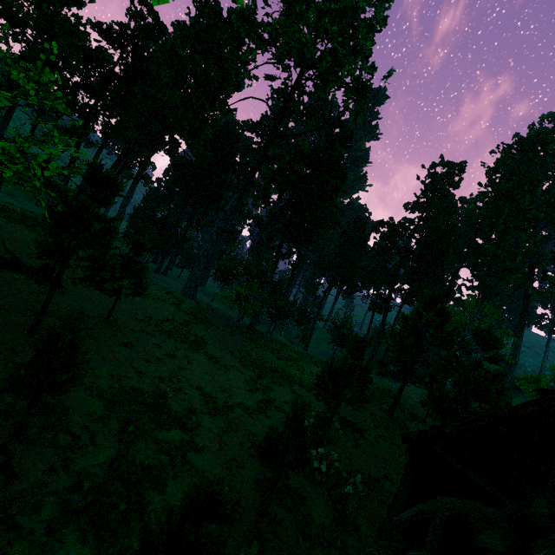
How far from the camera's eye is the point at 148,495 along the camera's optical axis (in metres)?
7.60

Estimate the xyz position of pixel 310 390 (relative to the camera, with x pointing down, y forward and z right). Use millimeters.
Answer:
(9189, 22531, 2640)

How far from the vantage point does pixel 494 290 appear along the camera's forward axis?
172 ft

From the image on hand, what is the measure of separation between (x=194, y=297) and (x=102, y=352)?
59.7 ft

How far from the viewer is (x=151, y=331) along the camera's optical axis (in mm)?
20719

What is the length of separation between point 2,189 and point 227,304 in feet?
118

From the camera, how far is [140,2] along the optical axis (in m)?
26.4

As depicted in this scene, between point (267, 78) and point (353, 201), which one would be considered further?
point (353, 201)

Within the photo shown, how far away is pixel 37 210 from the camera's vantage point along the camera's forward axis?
3828 cm

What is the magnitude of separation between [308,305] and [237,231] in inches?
1227

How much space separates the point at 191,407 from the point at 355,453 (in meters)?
9.27

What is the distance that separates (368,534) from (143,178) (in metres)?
48.1

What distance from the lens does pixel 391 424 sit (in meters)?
20.2

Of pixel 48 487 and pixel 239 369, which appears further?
pixel 239 369

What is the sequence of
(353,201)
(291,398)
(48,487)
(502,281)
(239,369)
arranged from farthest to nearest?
1. (353,201)
2. (502,281)
3. (239,369)
4. (291,398)
5. (48,487)

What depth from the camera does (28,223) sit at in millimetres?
23609

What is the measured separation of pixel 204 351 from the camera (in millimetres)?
20969

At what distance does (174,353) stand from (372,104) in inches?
3369

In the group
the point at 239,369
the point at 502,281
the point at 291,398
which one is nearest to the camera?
the point at 291,398

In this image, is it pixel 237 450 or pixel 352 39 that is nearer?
pixel 237 450

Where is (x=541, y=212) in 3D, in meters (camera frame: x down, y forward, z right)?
(-9.91, 42.56, 40.50)

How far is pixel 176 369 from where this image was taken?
52.8ft

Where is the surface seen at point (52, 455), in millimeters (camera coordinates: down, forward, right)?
(4859, 7566, -6136)
